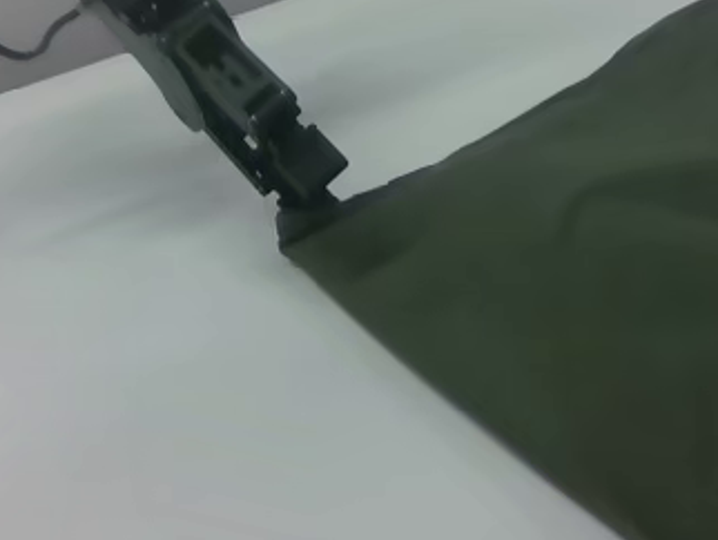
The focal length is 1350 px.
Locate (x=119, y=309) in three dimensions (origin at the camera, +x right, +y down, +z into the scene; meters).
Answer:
(-0.091, 0.015, 0.514)

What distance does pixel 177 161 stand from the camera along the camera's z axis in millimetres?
628

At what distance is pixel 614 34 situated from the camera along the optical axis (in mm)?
644

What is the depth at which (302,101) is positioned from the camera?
2.167 feet

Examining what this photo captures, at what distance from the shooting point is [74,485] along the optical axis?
419 mm

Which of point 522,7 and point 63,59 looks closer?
point 522,7

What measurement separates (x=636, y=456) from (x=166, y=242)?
25.4 cm

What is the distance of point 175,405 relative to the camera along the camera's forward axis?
1.466ft

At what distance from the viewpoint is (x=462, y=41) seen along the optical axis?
68.1cm

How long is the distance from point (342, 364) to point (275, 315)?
0.048 meters

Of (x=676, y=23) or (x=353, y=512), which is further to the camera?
(x=676, y=23)

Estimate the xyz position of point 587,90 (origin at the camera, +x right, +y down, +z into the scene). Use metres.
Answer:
(0.097, -0.076, 0.573)

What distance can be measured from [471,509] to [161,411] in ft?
0.410

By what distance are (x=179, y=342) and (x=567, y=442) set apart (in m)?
0.164

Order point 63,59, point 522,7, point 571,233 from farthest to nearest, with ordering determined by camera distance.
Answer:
point 63,59 → point 522,7 → point 571,233

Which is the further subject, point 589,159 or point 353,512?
point 589,159

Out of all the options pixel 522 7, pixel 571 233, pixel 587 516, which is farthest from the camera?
pixel 522 7

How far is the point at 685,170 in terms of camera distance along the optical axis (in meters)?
0.488

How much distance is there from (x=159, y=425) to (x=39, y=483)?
41mm

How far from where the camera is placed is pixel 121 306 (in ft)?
1.692

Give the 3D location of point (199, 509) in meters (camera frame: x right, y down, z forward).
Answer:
(-0.046, 0.070, 0.394)

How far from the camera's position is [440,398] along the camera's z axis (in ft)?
1.353

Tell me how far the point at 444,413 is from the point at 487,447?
2.3cm
